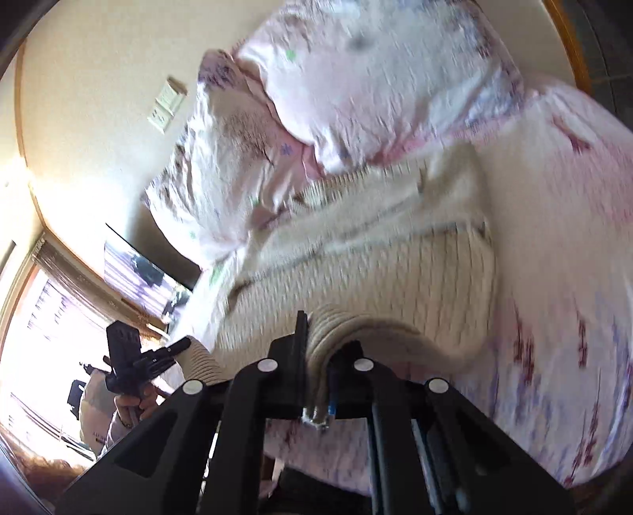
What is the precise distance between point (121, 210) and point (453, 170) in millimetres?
1132

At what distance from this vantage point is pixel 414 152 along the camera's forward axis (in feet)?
1.182

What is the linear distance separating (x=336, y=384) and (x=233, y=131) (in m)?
0.491

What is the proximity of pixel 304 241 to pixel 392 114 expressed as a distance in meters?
0.264

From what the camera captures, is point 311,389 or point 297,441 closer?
point 311,389

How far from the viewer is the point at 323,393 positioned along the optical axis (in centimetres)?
8.1

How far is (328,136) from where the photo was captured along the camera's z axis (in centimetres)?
36.7

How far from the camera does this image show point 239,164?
0.467 meters

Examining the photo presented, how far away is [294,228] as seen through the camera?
0.495 metres

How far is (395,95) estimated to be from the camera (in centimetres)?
28.1

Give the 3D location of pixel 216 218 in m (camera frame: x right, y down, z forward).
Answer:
(-0.248, -0.102, 0.566)

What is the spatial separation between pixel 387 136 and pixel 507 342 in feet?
1.117

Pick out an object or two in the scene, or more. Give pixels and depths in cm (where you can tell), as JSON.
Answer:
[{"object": "bright window", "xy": [48, 317]}, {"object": "screen", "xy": [139, 277], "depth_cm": 295.2}]

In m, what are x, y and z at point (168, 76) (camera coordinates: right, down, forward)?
(-0.395, -0.490, 0.421)

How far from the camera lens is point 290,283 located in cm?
38.4

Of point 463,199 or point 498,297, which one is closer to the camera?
point 498,297

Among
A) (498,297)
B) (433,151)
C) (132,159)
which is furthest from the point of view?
(132,159)

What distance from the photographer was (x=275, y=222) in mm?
585
